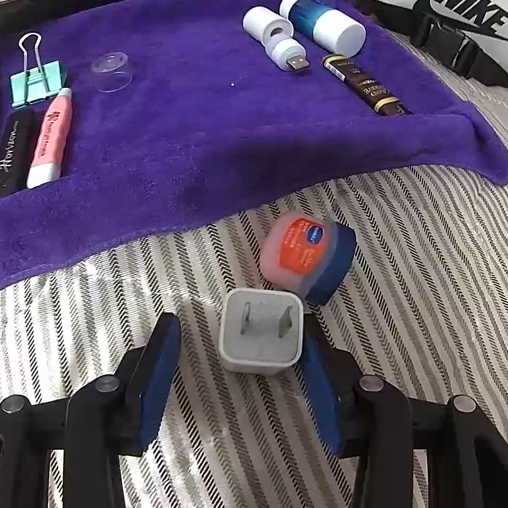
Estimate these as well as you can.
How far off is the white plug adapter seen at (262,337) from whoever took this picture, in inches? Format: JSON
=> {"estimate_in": 4.2}
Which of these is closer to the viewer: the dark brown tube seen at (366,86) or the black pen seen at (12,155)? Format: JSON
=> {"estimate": "black pen"}
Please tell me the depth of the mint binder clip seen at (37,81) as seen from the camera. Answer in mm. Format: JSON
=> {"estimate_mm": 185}
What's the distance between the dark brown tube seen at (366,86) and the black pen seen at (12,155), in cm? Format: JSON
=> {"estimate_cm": 23.1}
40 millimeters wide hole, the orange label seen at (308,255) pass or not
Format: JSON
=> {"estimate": true}
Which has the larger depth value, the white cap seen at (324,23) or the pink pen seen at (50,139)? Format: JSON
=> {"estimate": "white cap"}
